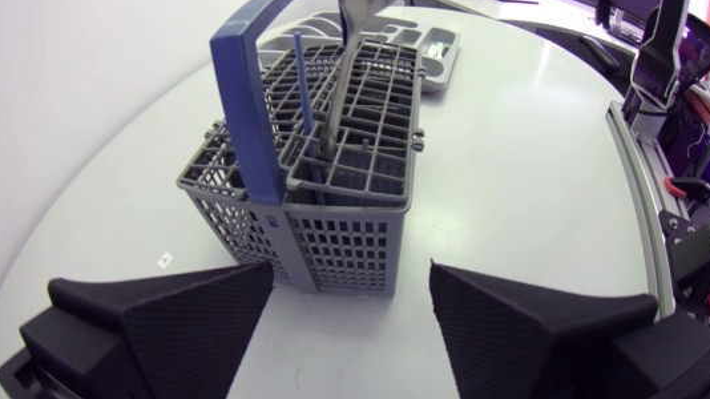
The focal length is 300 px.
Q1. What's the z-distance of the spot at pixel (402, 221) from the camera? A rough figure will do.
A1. 16 cm.

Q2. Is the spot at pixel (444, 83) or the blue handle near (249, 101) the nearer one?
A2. The blue handle near (249, 101).

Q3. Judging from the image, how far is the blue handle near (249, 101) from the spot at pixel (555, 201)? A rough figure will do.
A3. 33 cm.

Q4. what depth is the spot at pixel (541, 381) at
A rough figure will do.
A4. 4 cm.

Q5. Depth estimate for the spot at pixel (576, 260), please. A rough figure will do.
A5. 24 cm.

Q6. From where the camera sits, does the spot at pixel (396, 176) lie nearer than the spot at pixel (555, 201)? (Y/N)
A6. Y.

